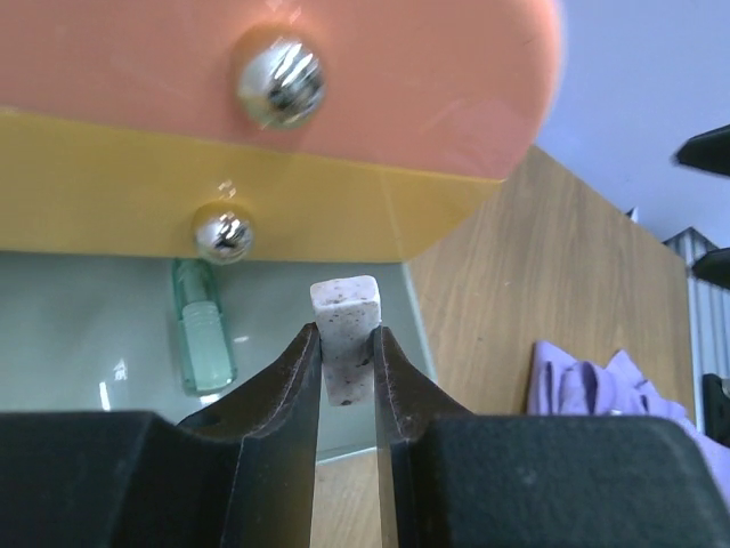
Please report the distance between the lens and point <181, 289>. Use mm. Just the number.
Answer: 253
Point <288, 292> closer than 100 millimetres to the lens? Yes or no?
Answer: No
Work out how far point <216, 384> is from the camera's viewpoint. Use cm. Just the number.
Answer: 24.2
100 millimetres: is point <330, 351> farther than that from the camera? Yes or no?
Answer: Yes
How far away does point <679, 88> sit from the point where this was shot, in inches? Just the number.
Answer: 19.0
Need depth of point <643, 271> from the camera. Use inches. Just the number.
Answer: 21.3
